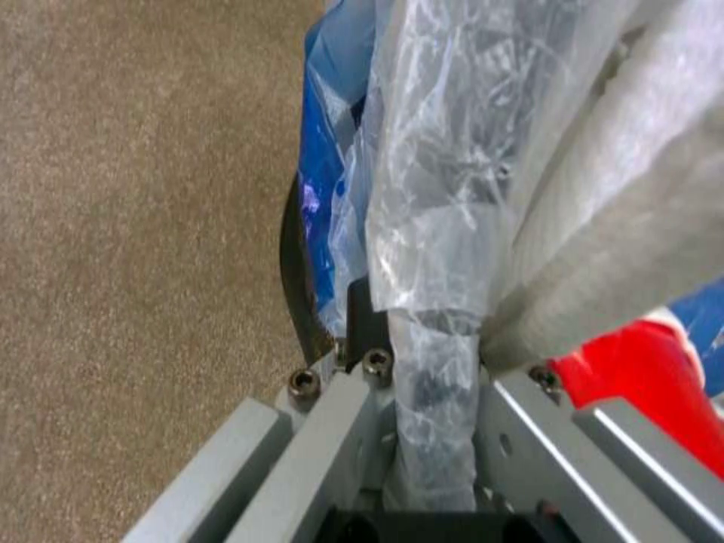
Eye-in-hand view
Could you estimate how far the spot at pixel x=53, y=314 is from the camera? 293mm.
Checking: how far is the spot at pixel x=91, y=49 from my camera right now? 351mm.
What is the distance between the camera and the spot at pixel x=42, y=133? 323mm.
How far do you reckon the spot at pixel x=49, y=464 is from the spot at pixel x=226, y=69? 315mm.
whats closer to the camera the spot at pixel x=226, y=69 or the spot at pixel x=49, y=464 The spot at pixel x=49, y=464.
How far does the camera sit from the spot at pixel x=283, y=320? 356mm.
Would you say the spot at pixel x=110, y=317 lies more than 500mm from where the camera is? No.
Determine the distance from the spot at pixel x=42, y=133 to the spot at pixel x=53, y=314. 127mm.
